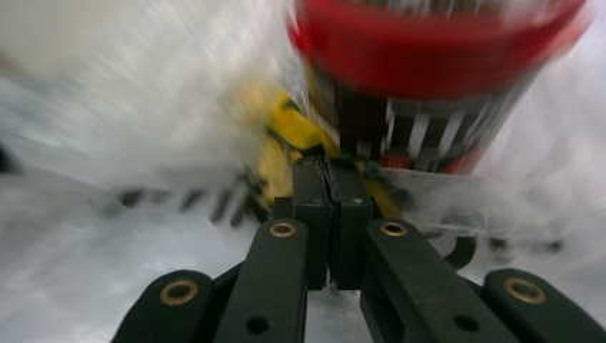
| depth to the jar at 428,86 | 0.08 m |
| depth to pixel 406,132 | 0.10 m |
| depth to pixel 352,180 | 0.09 m |
